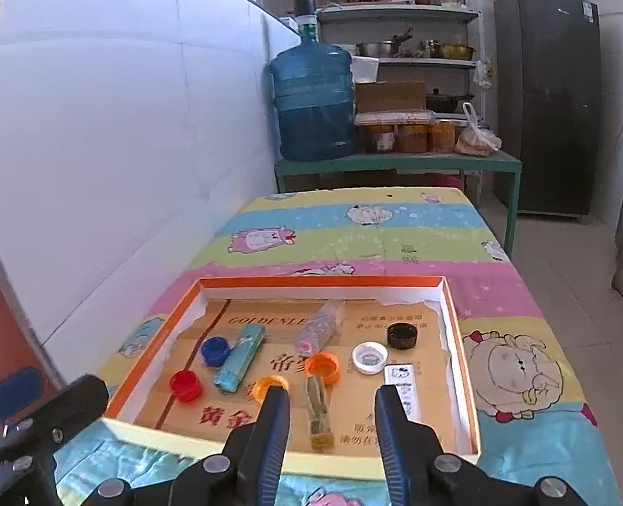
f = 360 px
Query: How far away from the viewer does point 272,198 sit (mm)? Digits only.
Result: 852
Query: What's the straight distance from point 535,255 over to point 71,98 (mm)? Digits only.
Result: 1834
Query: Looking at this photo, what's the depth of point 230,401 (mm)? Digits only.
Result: 292
